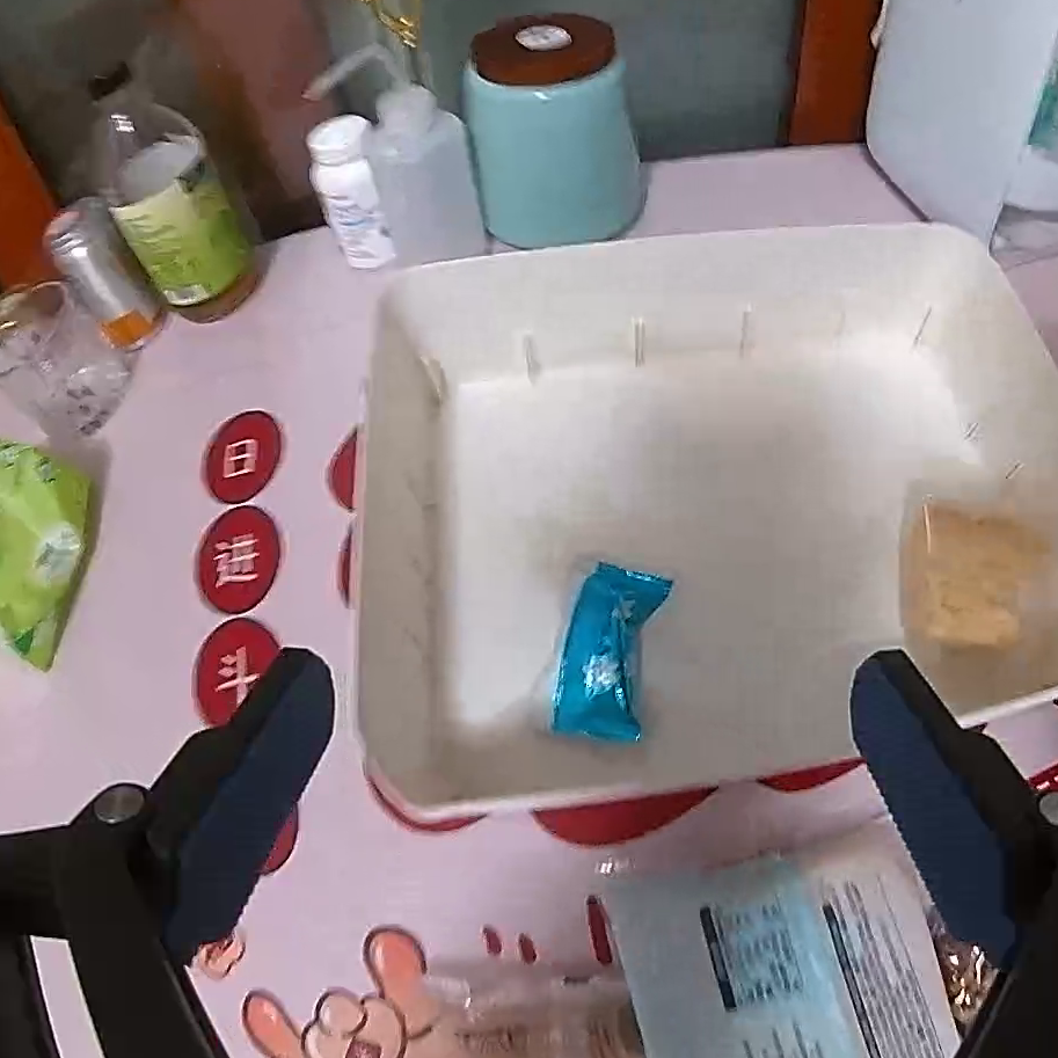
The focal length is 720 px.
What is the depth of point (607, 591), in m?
0.309
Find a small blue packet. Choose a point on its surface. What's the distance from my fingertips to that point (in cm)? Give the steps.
Where the fingertips would meet: at (582, 652), depth: about 13.1 cm
Small blue packet: at (598, 672), depth: about 29.3 cm
Forward = object depth - fingertip depth = 29.3 - 13.1 = 16.2 cm
Right of the fingertips: about 0.7 cm
Down from the fingertips: about 5.2 cm
Total distance = sqrt(forward^2 + right^2 + down^2) = sqrt(16.2^2 + 0.7^2 + 5.2^2) = 17.0 cm
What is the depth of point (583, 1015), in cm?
21.0
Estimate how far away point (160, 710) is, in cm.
30.8
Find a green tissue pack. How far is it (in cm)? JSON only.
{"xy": [6, 547], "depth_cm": 31.7}
